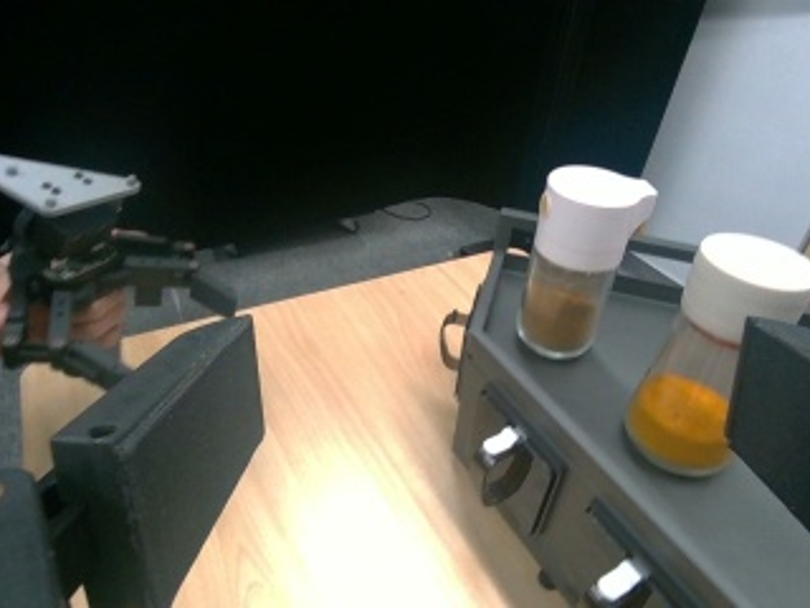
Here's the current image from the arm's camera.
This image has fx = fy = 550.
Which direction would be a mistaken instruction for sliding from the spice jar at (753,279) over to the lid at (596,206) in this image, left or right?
Right.
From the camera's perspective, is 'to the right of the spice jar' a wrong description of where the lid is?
Yes.
